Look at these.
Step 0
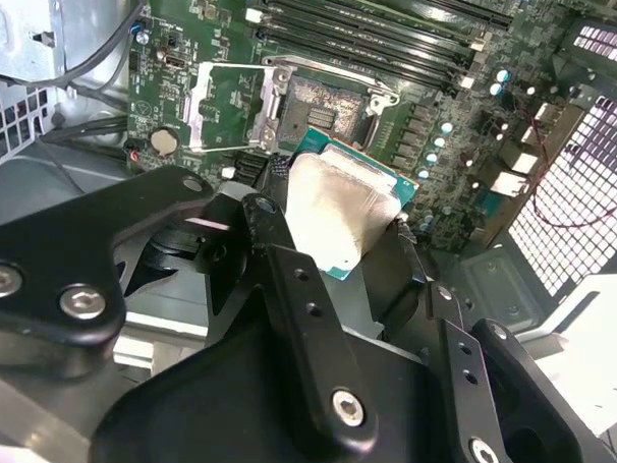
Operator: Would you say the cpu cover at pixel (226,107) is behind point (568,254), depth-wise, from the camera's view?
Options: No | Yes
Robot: Yes
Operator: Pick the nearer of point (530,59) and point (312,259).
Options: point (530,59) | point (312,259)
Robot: point (312,259)
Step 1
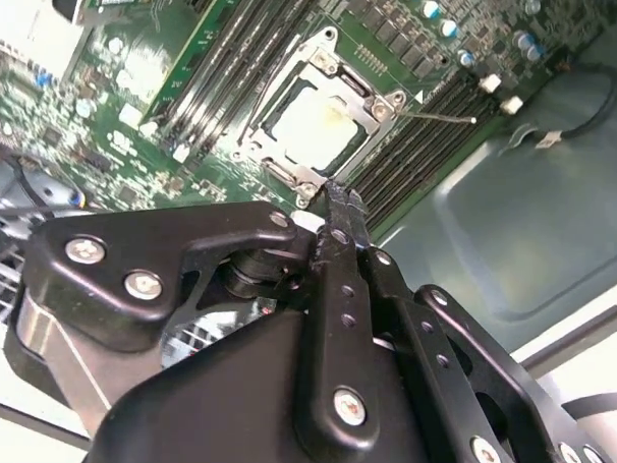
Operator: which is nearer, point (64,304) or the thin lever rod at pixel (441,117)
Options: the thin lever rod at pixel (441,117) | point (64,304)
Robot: point (64,304)
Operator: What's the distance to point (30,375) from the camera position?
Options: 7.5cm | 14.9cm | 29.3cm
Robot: 7.5cm
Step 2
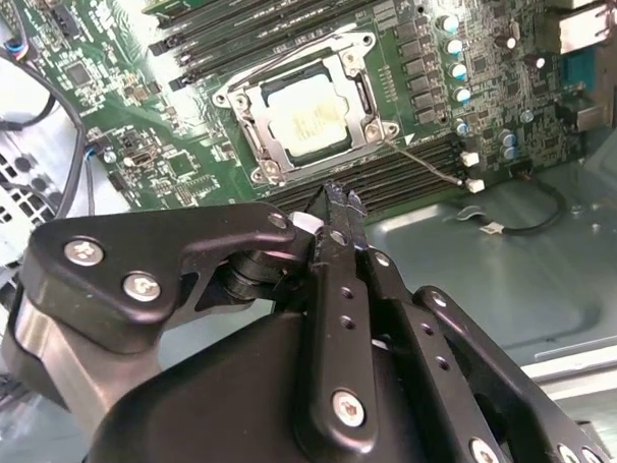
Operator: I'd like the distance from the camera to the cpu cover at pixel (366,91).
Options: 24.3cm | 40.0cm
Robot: 24.3cm
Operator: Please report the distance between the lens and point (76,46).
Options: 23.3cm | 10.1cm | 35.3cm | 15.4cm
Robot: 23.3cm
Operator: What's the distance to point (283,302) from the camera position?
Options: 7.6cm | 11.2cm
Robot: 11.2cm
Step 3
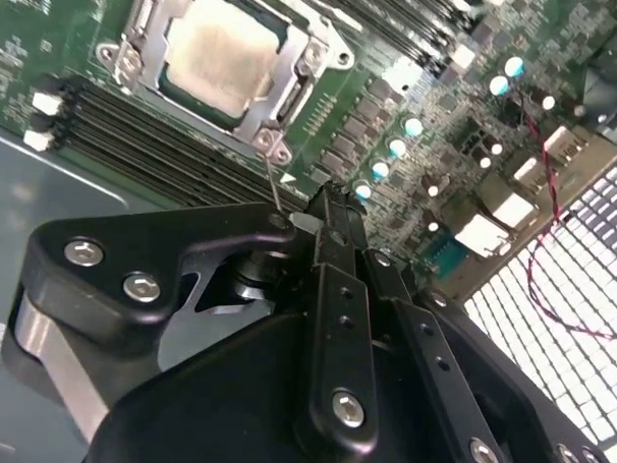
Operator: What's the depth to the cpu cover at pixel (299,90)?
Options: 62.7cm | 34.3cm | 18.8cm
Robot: 18.8cm
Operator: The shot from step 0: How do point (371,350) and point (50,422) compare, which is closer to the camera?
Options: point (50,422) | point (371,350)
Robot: point (50,422)
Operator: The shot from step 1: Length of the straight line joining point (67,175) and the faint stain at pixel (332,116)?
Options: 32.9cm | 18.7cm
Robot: 18.7cm
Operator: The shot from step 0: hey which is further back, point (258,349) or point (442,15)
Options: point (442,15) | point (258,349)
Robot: point (442,15)
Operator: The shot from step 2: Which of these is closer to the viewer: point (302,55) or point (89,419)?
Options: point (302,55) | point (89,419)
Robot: point (89,419)
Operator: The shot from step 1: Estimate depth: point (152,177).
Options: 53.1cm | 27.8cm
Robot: 27.8cm
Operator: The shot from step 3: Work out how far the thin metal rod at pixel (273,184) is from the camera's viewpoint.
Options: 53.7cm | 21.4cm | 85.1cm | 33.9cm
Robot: 21.4cm
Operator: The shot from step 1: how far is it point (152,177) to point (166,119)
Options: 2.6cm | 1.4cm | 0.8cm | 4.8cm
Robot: 4.8cm
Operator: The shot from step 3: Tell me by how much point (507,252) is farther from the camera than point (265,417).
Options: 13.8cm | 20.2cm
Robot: 13.8cm
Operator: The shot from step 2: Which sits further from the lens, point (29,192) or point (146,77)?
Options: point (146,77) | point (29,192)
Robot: point (29,192)
